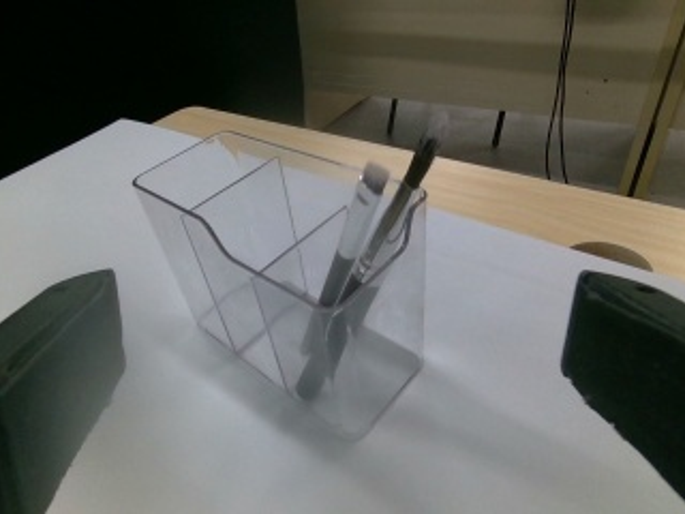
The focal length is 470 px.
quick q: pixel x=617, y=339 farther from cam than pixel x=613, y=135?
no
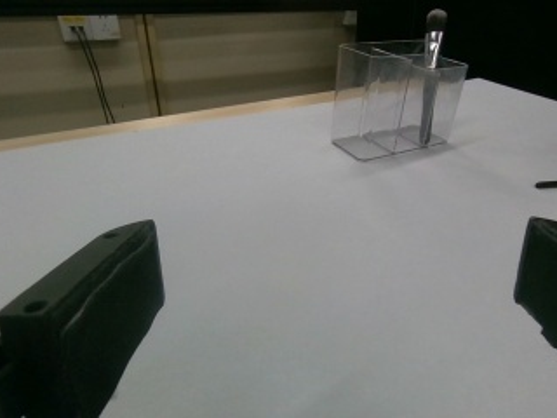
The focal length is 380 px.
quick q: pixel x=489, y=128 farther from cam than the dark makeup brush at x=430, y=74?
yes
